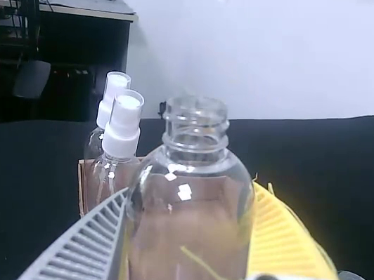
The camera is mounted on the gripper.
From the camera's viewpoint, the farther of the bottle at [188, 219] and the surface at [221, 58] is the surface at [221, 58].
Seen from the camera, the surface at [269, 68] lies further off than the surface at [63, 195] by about 80cm.
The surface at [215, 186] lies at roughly 10cm from the camera.
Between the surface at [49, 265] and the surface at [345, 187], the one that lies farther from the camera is the surface at [345, 187].
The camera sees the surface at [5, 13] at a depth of 129cm.
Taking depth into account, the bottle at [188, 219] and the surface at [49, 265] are 4cm apart.
